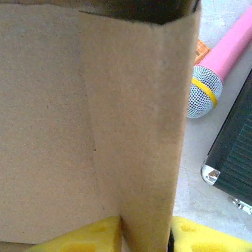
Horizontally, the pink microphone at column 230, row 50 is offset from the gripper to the right.
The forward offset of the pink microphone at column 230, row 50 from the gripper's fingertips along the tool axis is 20 cm.
